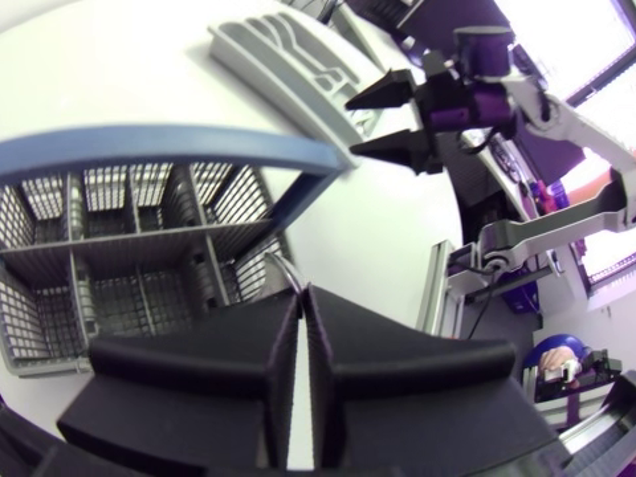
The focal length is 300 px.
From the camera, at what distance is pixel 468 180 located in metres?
2.157

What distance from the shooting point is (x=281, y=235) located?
0.816ft

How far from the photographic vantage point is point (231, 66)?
0.439m

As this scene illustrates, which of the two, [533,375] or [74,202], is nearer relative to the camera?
[74,202]

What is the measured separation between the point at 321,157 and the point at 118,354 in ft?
0.454

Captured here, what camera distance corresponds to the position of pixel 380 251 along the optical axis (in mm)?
486

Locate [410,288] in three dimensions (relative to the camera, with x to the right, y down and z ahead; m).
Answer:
(0.158, 0.086, 0.495)

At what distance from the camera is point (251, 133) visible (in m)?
0.127

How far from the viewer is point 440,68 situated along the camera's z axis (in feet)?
0.809

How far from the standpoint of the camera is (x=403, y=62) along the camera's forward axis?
3.534ft

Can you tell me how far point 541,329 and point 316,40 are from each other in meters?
3.913

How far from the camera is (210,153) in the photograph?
109 mm

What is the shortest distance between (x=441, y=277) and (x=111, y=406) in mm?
531

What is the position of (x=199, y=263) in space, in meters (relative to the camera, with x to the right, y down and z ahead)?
(-0.091, 0.020, 0.219)

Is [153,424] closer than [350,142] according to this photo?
Yes

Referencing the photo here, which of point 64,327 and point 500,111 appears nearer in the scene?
point 64,327

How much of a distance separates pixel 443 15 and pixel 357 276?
1.181m
